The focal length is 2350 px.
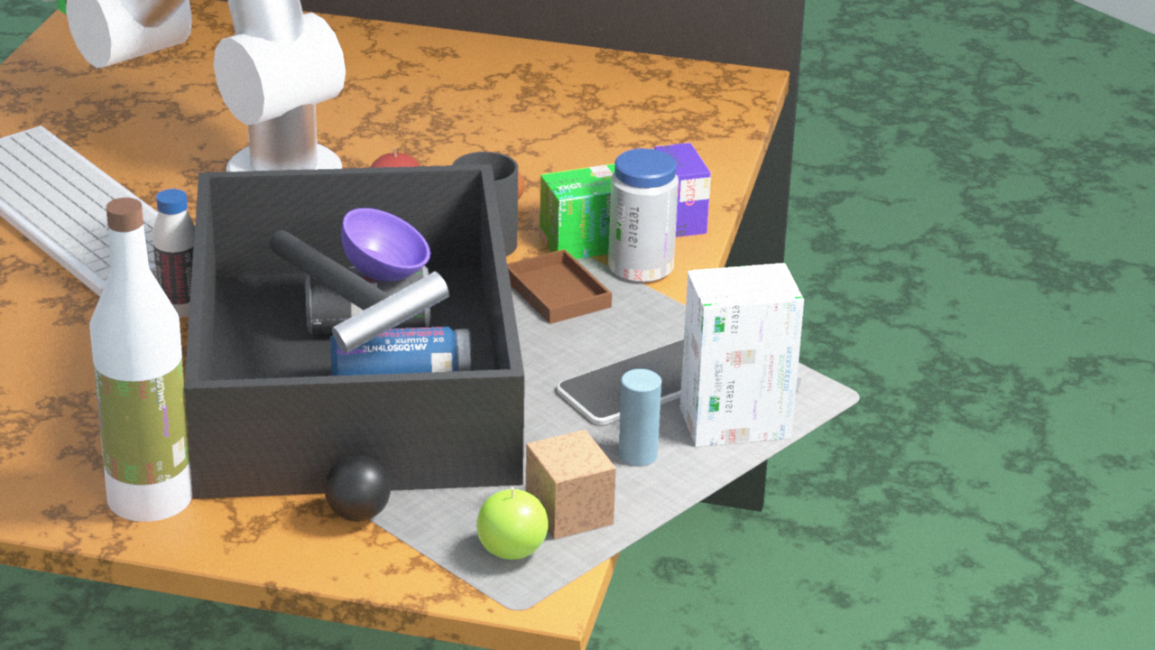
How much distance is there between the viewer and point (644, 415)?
215.9 centimetres

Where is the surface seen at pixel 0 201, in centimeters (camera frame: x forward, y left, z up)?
(255.8, 62.8, 13.4)

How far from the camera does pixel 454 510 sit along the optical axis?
6.970ft

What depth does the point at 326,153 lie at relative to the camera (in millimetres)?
2625

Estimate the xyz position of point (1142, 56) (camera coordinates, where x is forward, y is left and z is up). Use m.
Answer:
(4.555, -1.095, 0.520)

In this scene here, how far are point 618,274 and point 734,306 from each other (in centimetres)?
34.5

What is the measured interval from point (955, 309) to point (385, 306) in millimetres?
1766

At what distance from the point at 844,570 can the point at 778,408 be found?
39.26 inches

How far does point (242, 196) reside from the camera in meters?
2.409

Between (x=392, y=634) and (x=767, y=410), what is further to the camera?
(x=392, y=634)

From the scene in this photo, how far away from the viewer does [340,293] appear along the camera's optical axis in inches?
88.18

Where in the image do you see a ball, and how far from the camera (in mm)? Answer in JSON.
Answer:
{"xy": [357, 488], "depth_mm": 2070}

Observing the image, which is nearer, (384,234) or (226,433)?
(226,433)

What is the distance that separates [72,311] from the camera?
239.7 centimetres

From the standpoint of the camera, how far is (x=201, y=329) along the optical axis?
2159 mm

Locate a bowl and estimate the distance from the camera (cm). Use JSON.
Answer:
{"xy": [383, 245], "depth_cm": 235.7}

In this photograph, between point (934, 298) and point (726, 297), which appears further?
point (934, 298)

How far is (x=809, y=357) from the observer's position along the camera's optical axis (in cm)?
361.1

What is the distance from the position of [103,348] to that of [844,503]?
4.970 ft
